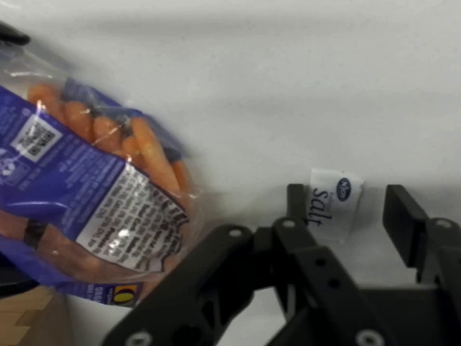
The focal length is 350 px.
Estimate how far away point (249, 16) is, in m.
0.14
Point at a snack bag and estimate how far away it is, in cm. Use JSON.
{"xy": [84, 193], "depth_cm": 12.7}
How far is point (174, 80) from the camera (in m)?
0.15
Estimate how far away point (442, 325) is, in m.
0.08
